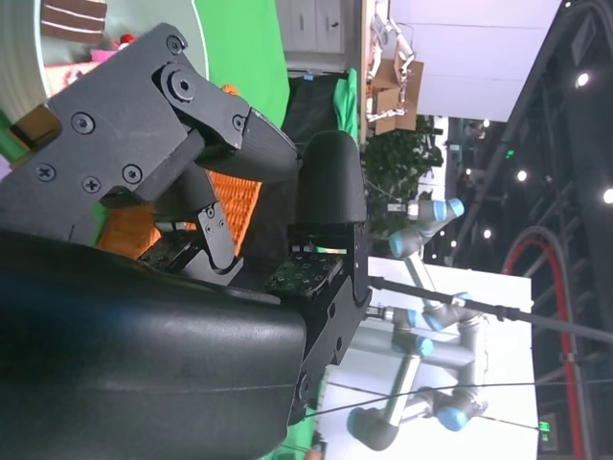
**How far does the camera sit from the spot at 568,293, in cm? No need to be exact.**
Approximately 364 cm.

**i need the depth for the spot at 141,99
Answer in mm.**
The camera is 96 mm from the spot at 141,99.

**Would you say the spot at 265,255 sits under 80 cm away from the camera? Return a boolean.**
False

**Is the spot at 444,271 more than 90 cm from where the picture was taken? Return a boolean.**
True

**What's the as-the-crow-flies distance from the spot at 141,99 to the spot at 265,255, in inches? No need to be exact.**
My estimate is 39 in.

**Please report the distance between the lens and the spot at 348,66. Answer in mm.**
Depth: 2119 mm.

